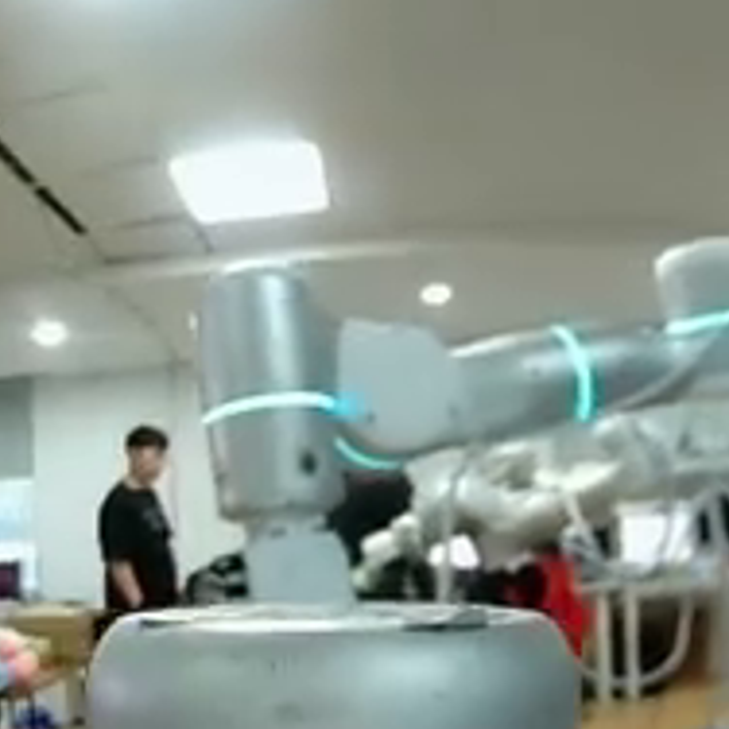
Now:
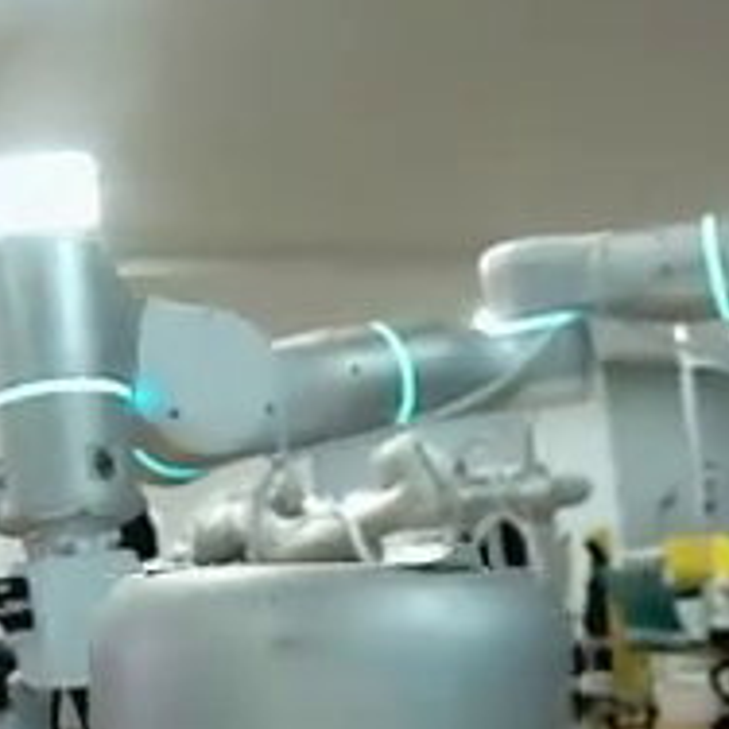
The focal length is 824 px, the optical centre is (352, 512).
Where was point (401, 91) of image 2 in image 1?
[604, 67]
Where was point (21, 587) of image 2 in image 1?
[238, 564]
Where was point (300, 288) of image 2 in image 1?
[528, 263]
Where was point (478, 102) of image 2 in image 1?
[681, 74]
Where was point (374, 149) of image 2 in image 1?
[585, 125]
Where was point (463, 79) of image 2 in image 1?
[662, 53]
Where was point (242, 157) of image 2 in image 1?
[457, 139]
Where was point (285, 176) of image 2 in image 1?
[501, 155]
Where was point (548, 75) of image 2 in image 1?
out of view
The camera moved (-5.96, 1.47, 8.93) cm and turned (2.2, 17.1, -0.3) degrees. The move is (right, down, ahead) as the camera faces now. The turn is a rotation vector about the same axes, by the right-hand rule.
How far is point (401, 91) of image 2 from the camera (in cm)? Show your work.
Same point in image 1: (604, 67)
Lens distortion: too large to triangulate
Estimated depth: about 263.5 cm
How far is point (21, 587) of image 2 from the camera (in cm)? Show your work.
Same point in image 1: (238, 564)
Lens distortion: too large to triangulate
Estimated depth: about 44.7 cm
